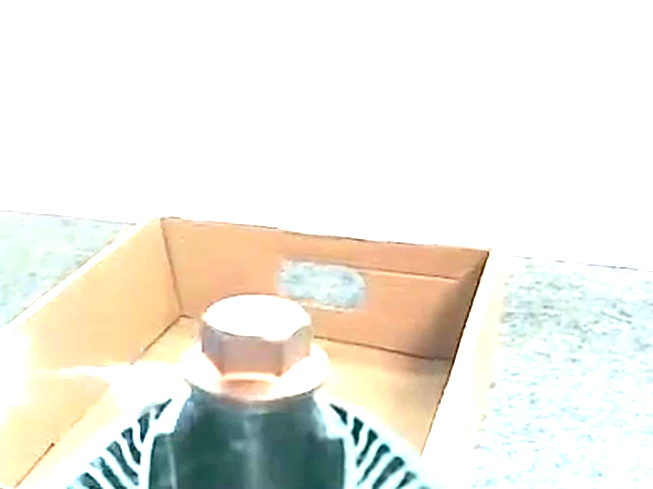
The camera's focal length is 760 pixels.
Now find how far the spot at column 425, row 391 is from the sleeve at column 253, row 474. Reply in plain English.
The estimated distance from the spot at column 425, row 391 to the sleeve at column 253, row 474 is 25.1 centimetres.
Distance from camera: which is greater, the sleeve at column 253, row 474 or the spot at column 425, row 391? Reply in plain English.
Of the sleeve at column 253, row 474 and the spot at column 425, row 391, the one farther from the camera is the spot at column 425, row 391.
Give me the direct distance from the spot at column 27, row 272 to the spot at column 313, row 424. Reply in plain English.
The distance separating the spot at column 27, row 272 and the spot at column 313, row 424 is roughly 42.6 centimetres.
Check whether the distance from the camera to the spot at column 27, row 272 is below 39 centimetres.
no
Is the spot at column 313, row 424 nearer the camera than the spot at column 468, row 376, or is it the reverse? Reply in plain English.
Measured from the camera, the closer of the spot at column 313, row 424 and the spot at column 468, row 376 is the spot at column 313, row 424.
